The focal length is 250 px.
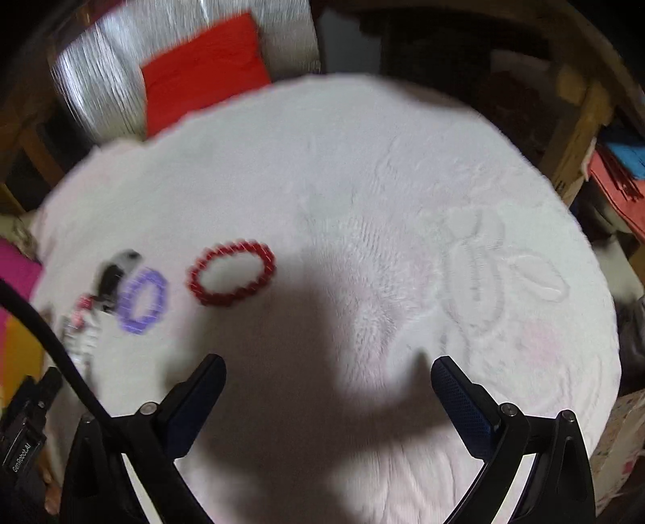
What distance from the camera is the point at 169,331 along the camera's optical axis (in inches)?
5.90

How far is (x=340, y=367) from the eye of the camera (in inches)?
5.01

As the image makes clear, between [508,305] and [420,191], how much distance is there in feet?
0.36

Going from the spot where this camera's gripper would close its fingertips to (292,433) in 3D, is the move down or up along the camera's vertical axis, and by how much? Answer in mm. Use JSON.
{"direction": "down", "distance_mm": 41}

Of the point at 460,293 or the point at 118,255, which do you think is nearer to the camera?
the point at 460,293

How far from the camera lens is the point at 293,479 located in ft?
0.33

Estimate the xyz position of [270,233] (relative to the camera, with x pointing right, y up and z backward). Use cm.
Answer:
(-4.2, 3.8, -17.9)

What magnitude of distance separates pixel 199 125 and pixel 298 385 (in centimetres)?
46.9

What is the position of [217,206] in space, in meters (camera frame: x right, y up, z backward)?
(-0.100, 0.072, -0.204)

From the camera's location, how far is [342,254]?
0.16 metres

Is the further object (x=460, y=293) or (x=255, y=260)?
(x=255, y=260)

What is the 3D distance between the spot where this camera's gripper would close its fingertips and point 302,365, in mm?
16

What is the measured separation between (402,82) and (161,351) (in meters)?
0.54

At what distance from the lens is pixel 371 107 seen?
271mm

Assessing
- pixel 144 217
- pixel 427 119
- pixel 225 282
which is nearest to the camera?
pixel 225 282

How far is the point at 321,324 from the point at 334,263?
41 mm

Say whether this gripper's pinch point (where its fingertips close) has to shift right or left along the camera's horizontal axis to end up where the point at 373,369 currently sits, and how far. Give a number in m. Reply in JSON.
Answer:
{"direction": "right", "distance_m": 0.023}

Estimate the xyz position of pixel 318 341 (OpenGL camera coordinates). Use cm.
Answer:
(-0.4, -3.2, -13.6)

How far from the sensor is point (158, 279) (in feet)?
0.57

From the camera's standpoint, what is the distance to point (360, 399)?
11.8 centimetres

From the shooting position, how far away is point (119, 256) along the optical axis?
0.653 feet

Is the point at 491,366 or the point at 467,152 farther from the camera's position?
the point at 467,152

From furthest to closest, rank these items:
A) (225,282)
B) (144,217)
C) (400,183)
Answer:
1. (144,217)
2. (400,183)
3. (225,282)

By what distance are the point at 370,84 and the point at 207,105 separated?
0.44 metres

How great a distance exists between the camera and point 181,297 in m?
0.16

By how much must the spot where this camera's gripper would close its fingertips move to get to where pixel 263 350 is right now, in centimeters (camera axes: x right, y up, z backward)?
(-3.7, -0.2, -0.8)

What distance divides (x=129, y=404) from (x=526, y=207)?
0.37 metres
